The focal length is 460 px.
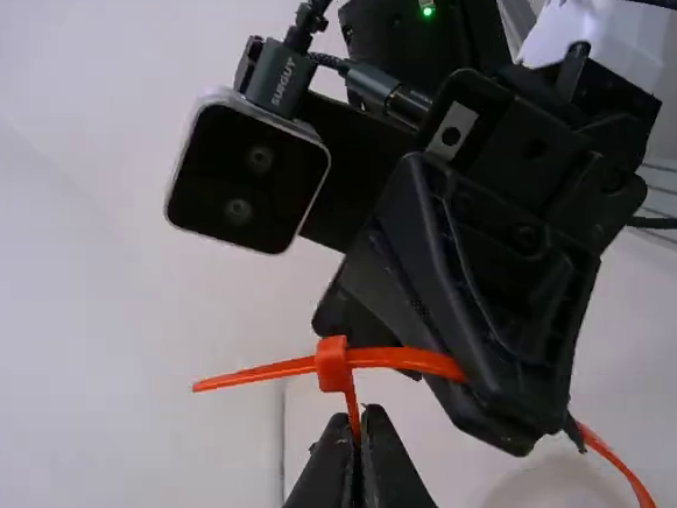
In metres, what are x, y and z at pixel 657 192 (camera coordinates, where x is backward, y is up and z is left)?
(-0.637, 0.089, -0.463)

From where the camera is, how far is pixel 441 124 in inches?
5.70

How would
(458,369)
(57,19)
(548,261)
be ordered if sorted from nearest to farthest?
(458,369) → (548,261) → (57,19)

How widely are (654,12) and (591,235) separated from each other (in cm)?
18.1

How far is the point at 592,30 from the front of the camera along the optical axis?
0.735ft

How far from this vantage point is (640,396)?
46.0 cm

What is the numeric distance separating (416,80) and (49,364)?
0.54m

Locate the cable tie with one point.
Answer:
(344, 362)

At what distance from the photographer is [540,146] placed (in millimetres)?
140

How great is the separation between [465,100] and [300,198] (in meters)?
0.06

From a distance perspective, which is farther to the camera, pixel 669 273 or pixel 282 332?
pixel 282 332

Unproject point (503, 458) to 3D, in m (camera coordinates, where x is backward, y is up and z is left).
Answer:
(-0.508, -0.236, -0.191)

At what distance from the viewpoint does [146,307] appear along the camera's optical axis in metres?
0.78

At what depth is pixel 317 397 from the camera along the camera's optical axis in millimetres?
866

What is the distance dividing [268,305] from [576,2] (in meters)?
0.79

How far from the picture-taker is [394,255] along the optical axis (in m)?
0.12

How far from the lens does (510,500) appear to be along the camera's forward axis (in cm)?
44.9

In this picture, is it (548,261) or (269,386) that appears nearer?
(548,261)
